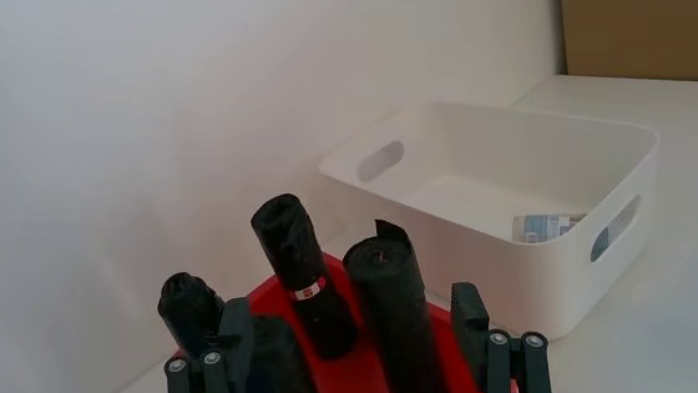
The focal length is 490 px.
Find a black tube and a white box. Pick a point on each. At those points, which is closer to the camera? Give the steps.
Black tube: at (383, 270), depth: about 29.5 cm
White box: at (446, 170), depth: about 65.3 cm
Compare the depths: 29.5 < 65.3
Closer to the camera: black tube
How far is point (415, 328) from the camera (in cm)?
30.7
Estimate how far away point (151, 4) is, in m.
0.46
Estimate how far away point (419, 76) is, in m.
0.70
